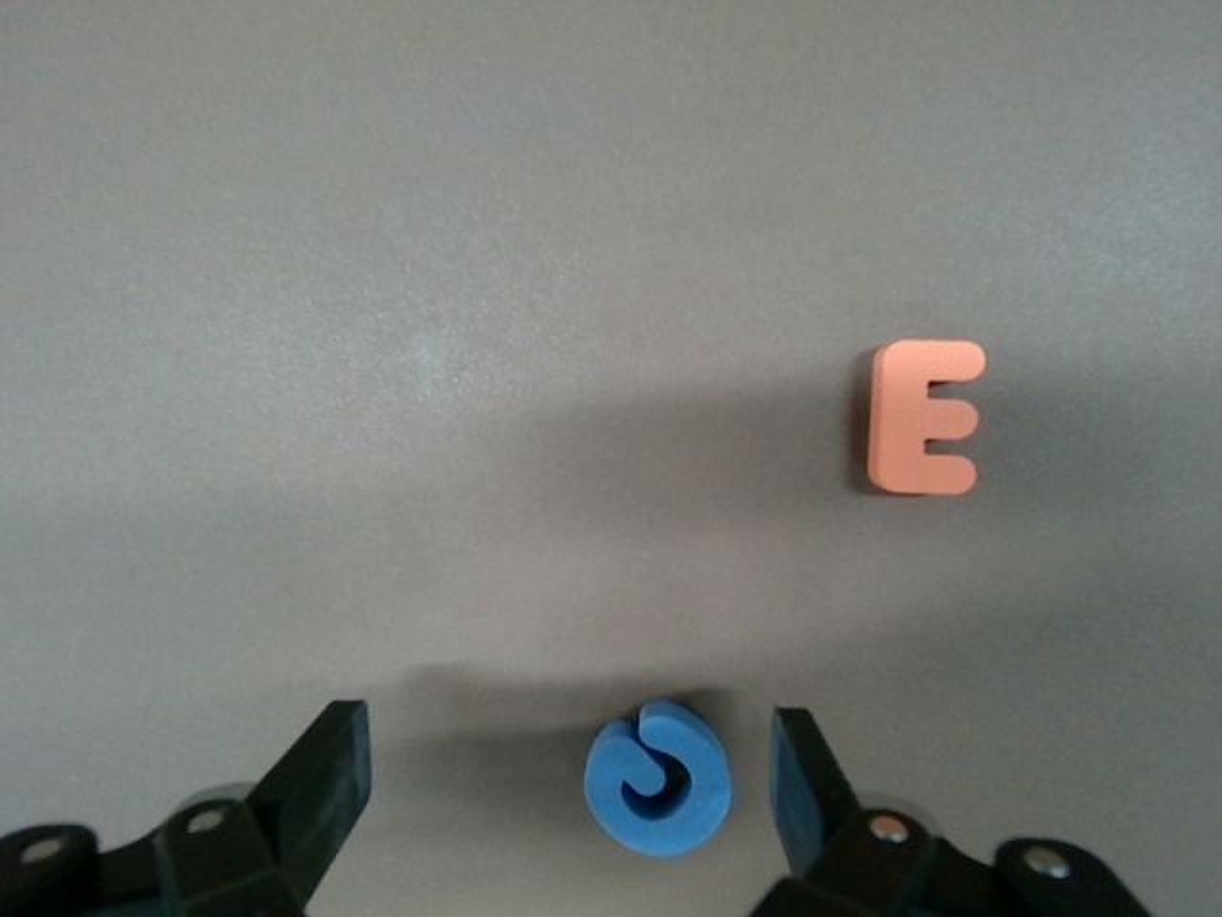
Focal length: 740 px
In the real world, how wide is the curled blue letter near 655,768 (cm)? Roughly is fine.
3 cm

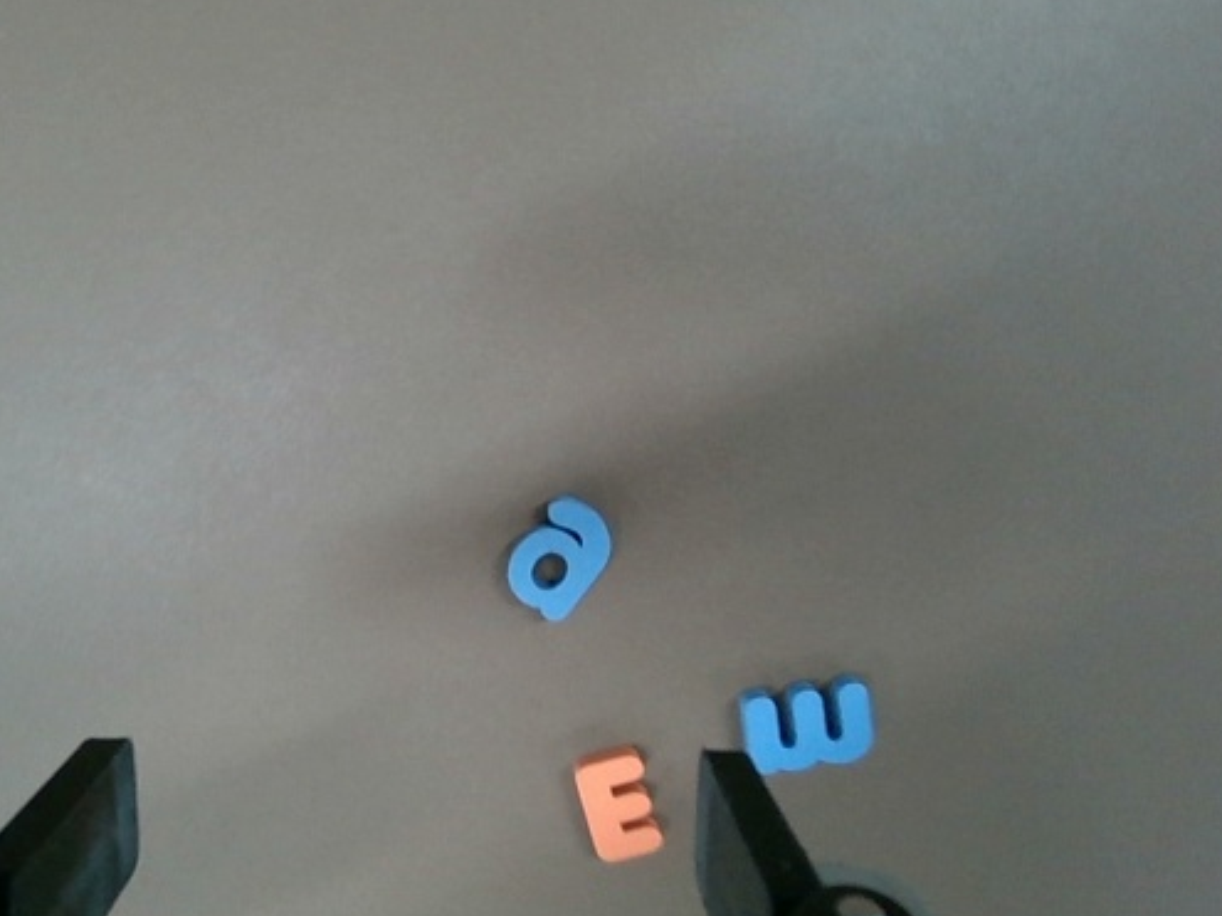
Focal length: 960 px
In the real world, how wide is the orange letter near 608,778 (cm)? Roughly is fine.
2 cm

